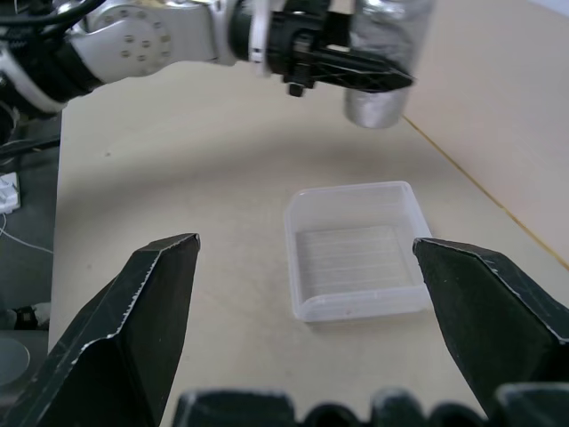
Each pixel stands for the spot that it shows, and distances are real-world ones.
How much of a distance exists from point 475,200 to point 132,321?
0.337 metres

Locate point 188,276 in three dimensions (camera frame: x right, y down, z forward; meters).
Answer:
(-0.024, 0.016, 0.092)

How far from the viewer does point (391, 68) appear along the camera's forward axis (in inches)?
9.61

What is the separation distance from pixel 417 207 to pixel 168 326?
25.4 centimetres

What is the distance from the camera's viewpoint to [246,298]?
278 mm

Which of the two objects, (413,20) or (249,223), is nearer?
(413,20)

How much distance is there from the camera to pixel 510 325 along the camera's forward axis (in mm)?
65

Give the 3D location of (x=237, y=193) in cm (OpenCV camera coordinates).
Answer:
(-4.2, -2.0, 34.4)

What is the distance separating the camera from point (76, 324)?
0.202 ft

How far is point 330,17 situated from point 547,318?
0.246m

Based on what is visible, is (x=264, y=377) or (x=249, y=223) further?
(x=249, y=223)

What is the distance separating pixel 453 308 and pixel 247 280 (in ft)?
0.722

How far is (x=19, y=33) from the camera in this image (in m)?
0.243

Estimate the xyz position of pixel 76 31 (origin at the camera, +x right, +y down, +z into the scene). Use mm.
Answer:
(-147, -131, 250)

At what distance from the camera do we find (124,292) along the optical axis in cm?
6.4

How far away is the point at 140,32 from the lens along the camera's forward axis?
25.6cm

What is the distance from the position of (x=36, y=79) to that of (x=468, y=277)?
0.312m

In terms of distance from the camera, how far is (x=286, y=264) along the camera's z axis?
0.298 m

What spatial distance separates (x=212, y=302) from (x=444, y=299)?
0.216 m

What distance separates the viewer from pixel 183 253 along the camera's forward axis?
0.088 metres

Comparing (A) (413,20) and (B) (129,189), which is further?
(B) (129,189)
